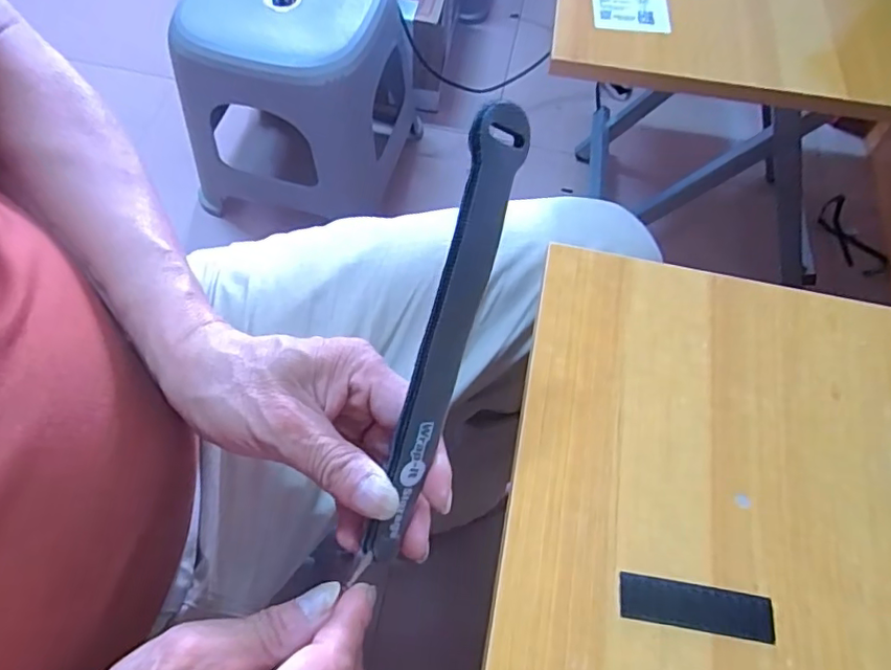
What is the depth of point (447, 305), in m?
0.24
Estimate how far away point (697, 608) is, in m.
0.27
